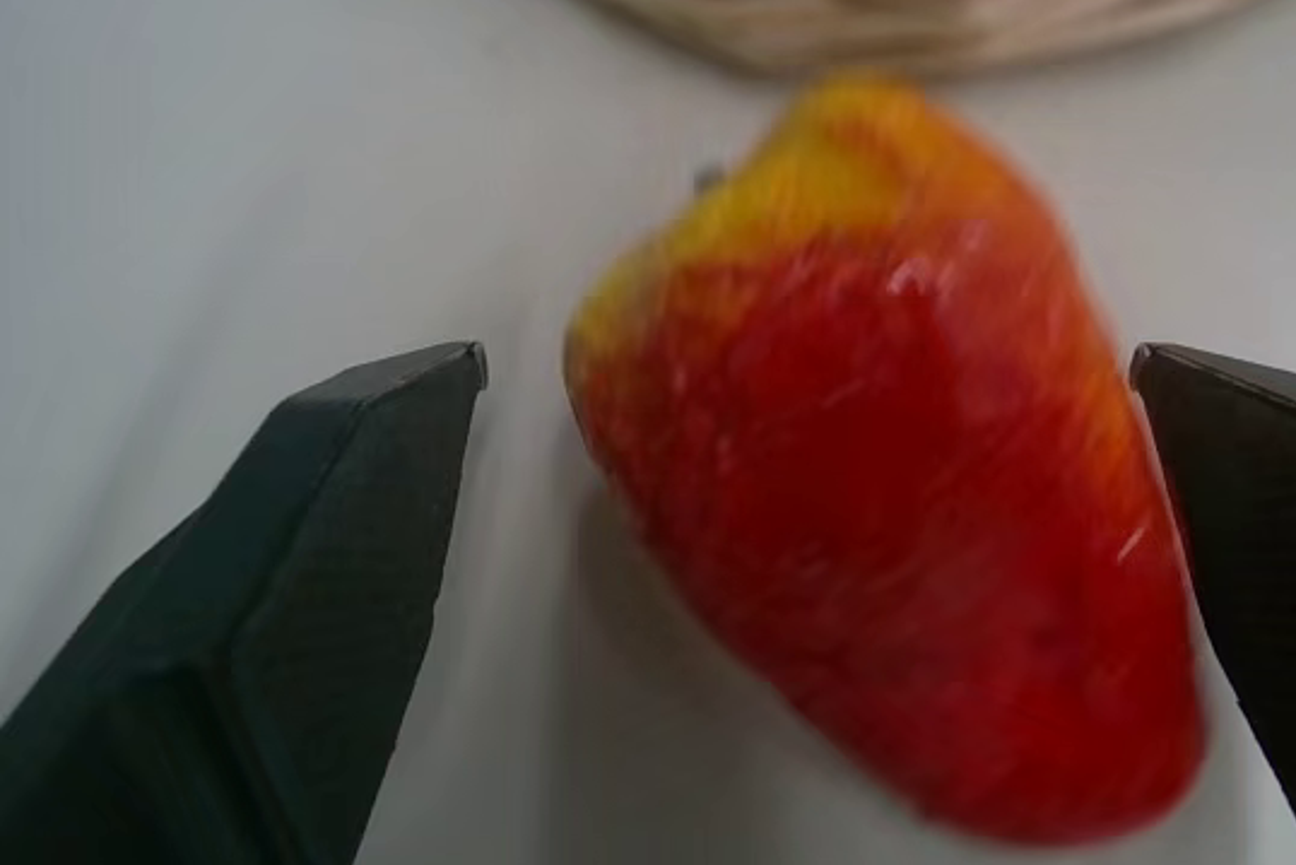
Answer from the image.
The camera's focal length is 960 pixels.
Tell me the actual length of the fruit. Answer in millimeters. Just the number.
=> 69
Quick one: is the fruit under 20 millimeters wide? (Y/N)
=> N.
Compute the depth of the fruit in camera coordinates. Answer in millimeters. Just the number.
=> 73
